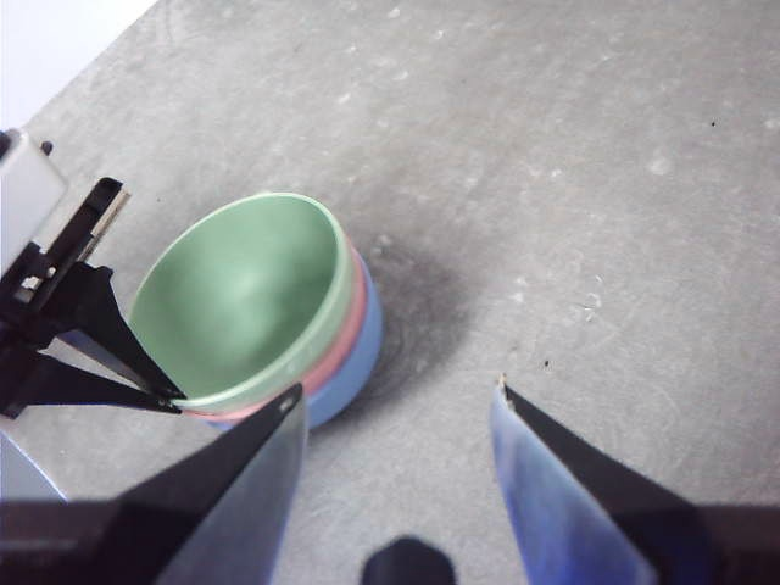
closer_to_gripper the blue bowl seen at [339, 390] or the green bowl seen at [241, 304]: The blue bowl
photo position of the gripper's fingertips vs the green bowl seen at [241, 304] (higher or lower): Lower
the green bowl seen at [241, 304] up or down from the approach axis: Down
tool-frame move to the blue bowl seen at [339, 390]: 3.5 cm to the left, 9.8 cm down and 16.3 cm forward
